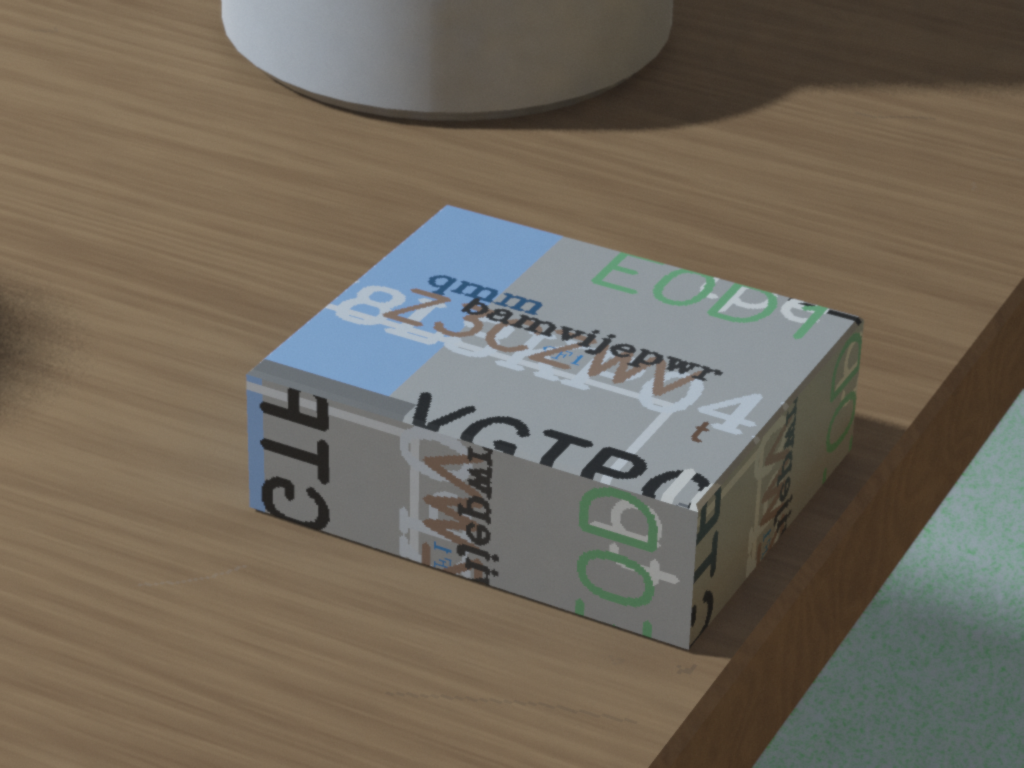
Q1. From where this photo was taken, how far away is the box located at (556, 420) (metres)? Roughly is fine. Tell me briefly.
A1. Roughly 0.49 m.

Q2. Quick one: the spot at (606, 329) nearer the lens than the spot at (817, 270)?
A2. yes

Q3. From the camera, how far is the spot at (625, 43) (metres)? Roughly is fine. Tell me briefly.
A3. About 0.66 m.

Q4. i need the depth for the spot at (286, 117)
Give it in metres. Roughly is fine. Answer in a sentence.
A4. The spot at (286, 117) sits about 0.65 m away.

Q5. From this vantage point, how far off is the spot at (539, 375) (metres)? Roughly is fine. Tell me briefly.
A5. 0.51 m or so.

